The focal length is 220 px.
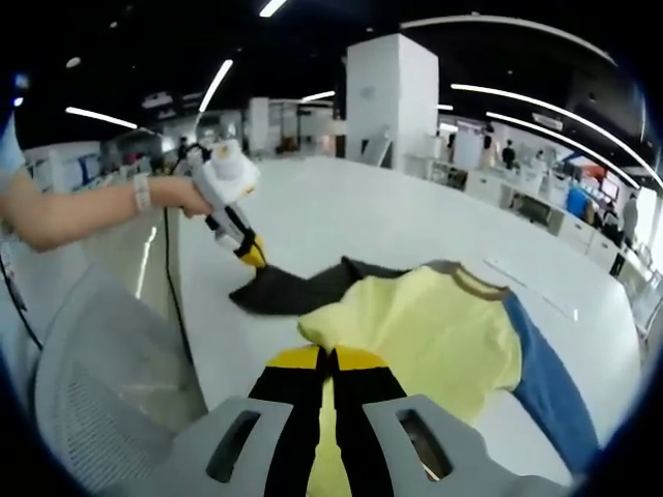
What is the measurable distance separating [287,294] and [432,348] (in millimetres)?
226

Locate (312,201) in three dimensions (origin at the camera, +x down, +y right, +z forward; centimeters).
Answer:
(-16.1, -5.3, 72.8)

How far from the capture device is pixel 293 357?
3.59 inches

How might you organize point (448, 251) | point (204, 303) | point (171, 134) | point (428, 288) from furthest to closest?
point (171, 134) > point (448, 251) > point (428, 288) > point (204, 303)

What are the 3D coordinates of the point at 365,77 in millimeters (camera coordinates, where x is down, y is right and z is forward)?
(-2472, 534, 2411)

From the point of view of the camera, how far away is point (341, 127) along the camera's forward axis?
11.259 ft

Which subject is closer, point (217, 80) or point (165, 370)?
point (165, 370)

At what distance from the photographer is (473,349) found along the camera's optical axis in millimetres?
227

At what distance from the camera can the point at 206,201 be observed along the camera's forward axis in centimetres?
25.3

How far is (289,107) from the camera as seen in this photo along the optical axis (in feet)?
19.740

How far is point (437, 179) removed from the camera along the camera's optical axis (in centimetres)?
339.3

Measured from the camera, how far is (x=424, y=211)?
26.45 inches

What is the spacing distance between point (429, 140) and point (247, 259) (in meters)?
2.718

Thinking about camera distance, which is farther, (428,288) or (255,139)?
(255,139)

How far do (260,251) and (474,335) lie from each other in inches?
14.14

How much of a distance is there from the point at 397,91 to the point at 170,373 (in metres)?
3.147

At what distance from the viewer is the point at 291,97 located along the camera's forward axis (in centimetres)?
579.5

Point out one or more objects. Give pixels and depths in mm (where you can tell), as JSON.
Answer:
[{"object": "grey mesh chair", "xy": [104, 393]}, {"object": "dark sleeve", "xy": [300, 290], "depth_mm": 344}, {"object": "yellow hem", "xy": [414, 331], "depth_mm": 268}, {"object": "blue sleeve", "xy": [549, 373]}, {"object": "thin strip", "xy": [528, 285]}, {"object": "white pillar", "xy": [388, 98], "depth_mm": 2324}]
